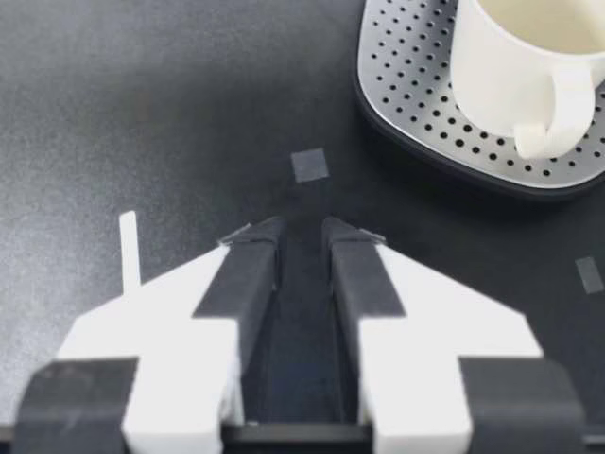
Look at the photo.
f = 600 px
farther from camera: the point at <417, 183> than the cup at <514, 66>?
Yes.
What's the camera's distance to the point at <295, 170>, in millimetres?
349
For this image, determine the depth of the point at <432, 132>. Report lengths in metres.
0.315
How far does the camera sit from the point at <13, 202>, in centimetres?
35.3
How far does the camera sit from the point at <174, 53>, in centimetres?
38.0
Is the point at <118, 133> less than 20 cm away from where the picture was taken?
No.
